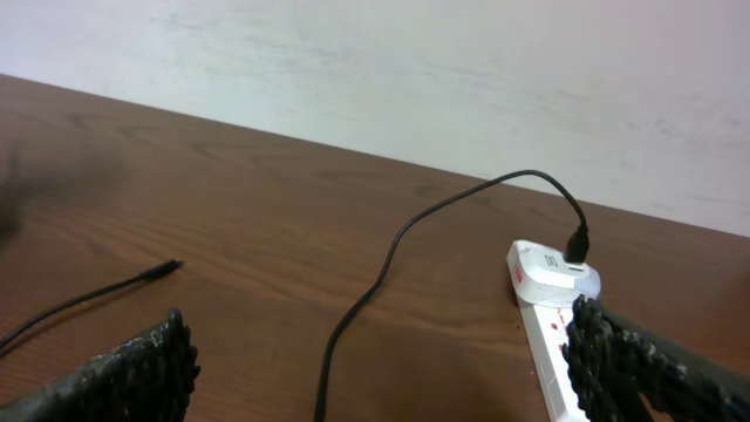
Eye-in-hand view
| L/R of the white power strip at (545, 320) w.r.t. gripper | Right. |
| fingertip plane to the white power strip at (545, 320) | 18.2 centimeters. |
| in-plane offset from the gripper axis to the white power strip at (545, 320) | Right 14.6 centimeters and down 14.8 centimeters. |
